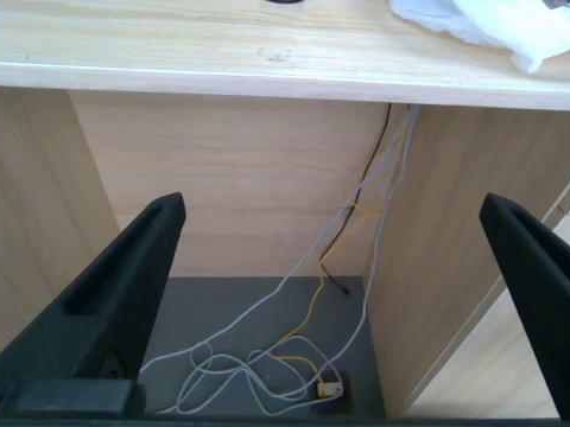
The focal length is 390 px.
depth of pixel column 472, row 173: 62.9 centimetres.
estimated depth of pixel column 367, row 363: 111.9 centimetres.
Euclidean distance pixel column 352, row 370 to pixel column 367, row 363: 5.1 centimetres.
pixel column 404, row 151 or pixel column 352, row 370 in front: Pixel column 404, row 151.
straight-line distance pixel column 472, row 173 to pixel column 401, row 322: 44.3 centimetres.
